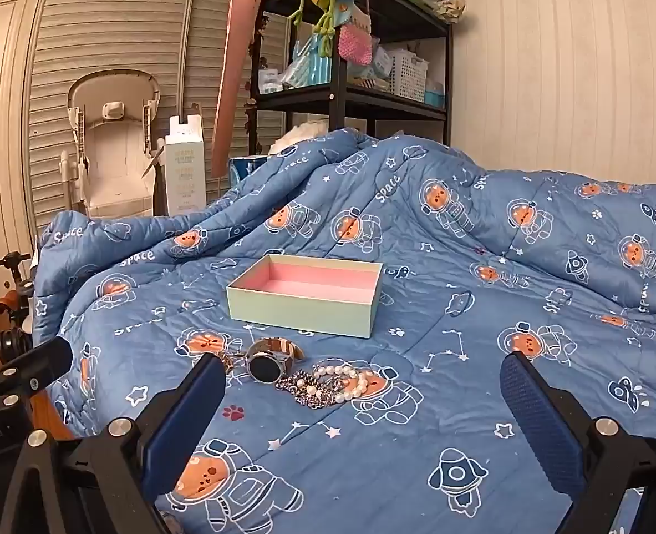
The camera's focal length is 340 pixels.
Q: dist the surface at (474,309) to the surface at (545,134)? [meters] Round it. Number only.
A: 1.18
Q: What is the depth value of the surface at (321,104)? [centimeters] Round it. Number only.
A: 110
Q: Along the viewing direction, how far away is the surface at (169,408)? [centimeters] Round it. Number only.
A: 8
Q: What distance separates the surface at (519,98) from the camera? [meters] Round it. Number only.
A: 1.20
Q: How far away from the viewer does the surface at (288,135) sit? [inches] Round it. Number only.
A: 44
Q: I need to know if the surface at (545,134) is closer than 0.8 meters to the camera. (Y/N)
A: N
